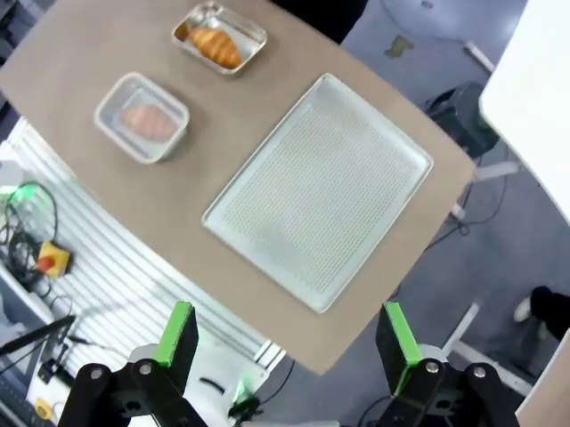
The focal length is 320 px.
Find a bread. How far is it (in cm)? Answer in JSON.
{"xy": [215, 44], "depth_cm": 58.4}
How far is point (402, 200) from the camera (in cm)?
64.5
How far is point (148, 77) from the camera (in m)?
0.62
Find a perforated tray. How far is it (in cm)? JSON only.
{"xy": [325, 186], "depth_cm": 63.8}
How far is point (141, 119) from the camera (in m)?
0.61
